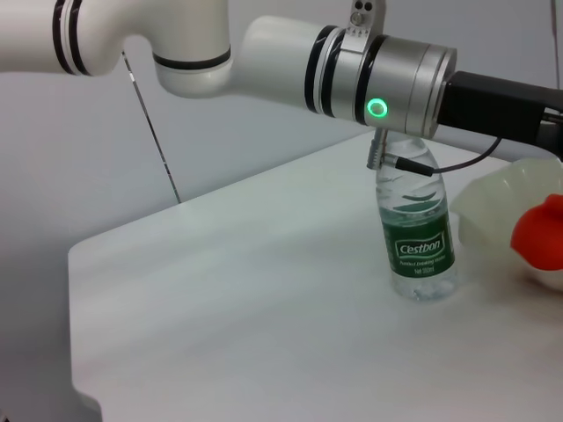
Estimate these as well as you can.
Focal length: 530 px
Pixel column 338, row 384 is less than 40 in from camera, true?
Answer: Yes.
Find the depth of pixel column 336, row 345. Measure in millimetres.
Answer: Approx. 475 mm.
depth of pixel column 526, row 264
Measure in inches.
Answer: Approx. 17.4 in.
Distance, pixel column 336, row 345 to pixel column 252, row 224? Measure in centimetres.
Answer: Approx. 31.6 cm.
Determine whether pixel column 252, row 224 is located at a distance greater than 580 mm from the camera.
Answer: Yes.
